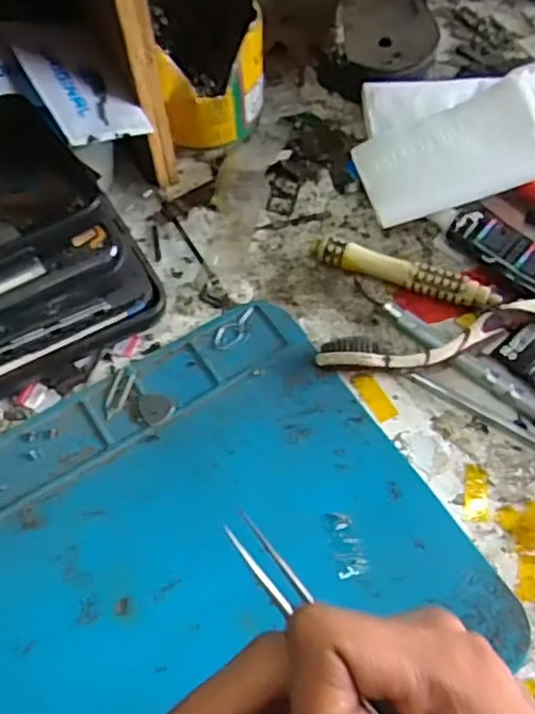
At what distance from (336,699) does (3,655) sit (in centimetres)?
16.6

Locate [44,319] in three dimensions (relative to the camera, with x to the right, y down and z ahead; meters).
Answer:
(-0.087, -0.014, 0.273)

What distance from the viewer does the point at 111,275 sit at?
281 millimetres

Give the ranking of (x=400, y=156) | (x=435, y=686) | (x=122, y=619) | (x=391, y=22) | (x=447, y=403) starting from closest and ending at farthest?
(x=435, y=686) → (x=122, y=619) → (x=447, y=403) → (x=400, y=156) → (x=391, y=22)

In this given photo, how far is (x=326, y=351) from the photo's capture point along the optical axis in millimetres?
308

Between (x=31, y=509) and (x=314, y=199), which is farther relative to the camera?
(x=314, y=199)

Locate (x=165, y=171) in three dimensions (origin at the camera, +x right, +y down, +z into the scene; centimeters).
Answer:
(-5.1, -9.3, 36.0)

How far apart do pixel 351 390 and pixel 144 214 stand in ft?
0.469

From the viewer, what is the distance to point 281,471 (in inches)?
11.26

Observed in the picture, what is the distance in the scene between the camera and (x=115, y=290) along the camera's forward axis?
0.286m

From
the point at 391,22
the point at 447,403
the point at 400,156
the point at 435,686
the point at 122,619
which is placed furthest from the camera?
the point at 391,22

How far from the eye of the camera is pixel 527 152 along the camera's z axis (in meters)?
0.331

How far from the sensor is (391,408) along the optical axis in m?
0.302

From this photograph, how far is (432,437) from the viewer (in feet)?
0.966

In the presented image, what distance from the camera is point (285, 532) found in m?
0.275

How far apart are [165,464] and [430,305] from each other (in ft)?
0.485

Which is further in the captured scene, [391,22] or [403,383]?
[391,22]

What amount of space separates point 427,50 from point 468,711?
34.8 cm

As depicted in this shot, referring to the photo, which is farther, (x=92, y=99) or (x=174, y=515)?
(x=92, y=99)

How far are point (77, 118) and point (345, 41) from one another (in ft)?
0.543

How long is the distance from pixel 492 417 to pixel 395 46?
0.704 feet

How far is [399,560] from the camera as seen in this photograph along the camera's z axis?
0.880 feet

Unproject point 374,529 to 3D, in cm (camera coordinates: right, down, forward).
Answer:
(4.5, 7.2, 27.4)
